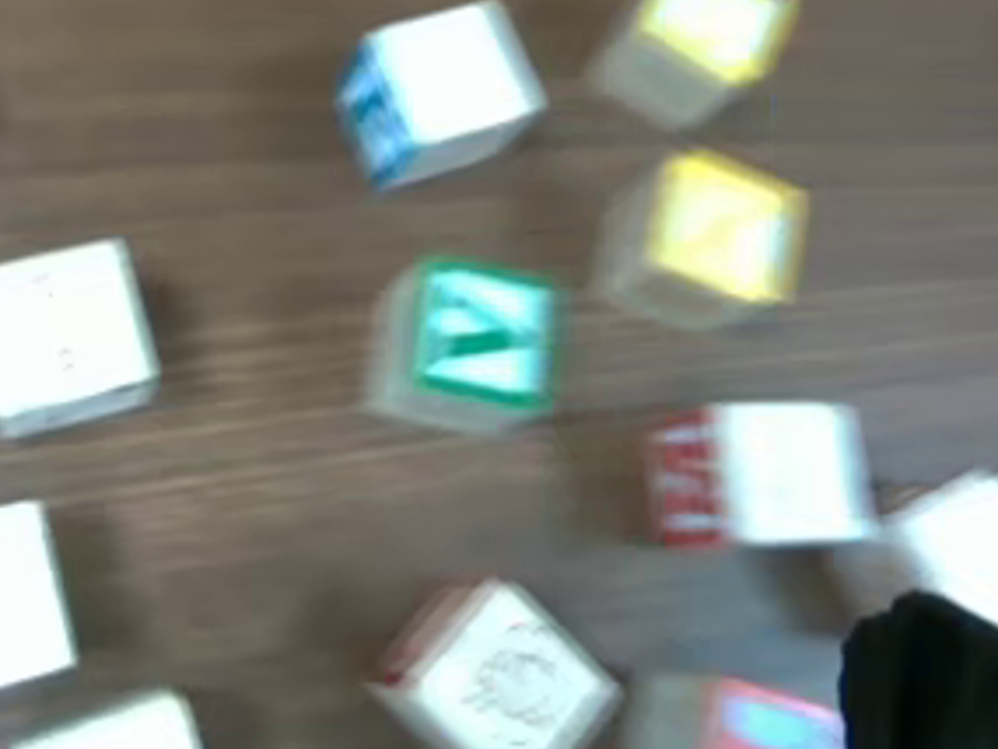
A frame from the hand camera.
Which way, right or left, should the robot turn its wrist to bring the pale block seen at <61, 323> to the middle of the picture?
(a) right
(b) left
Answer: (b) left
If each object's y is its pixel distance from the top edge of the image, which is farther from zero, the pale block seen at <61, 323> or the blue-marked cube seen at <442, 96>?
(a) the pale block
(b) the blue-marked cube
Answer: (a) the pale block
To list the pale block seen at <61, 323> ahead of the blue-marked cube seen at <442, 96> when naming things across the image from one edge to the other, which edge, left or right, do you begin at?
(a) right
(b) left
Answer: (b) left
